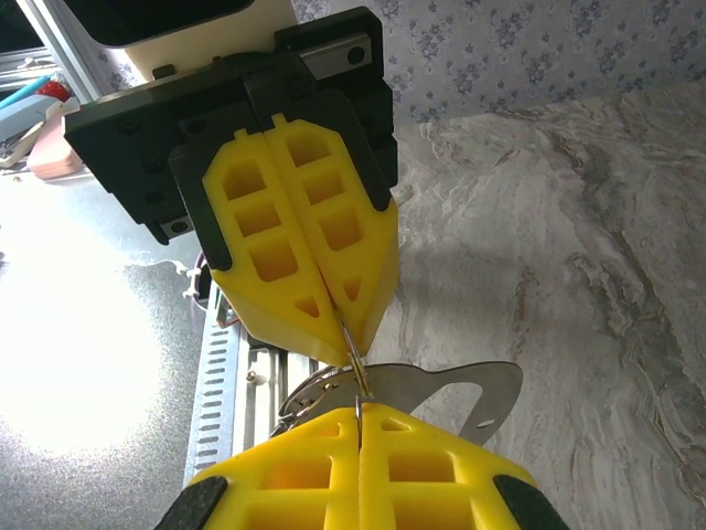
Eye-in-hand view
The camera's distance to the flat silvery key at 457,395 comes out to 37.5 centimetres.
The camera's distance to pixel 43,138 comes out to 70.2 centimetres.
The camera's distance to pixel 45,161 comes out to 65.1 centimetres.
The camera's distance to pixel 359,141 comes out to 12.0 centimetres.
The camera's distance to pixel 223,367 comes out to 41.9 centimetres.
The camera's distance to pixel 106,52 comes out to 59.4 centimetres.
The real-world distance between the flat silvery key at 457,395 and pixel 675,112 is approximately 55.2 centimetres.
